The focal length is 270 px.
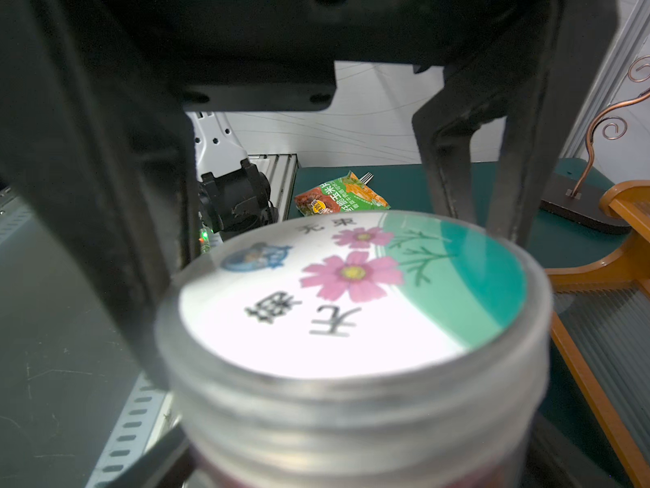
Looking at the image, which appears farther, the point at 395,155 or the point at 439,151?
the point at 395,155

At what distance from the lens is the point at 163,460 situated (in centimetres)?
7.7

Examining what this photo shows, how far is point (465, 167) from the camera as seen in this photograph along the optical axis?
0.116 m

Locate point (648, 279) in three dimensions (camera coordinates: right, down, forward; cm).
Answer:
(47.2, 4.9, 34.3)

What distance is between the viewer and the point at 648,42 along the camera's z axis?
0.464m

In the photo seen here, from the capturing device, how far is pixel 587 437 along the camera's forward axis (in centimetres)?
26.1

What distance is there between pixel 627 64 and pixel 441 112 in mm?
777

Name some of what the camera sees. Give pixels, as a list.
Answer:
- pink-flower lid [351,303]

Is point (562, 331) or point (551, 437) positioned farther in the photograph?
point (562, 331)

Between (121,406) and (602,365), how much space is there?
0.562 metres

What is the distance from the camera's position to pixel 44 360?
1.254 feet

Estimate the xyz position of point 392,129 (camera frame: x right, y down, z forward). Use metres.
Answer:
(0.160, -0.250, 0.618)

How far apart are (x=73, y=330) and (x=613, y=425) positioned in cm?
64.4

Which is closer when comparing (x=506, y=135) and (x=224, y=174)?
(x=506, y=135)

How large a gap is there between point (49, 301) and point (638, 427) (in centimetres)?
75.5

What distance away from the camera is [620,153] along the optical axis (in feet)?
1.860

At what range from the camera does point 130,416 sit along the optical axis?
324 mm

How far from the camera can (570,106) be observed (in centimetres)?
6.3
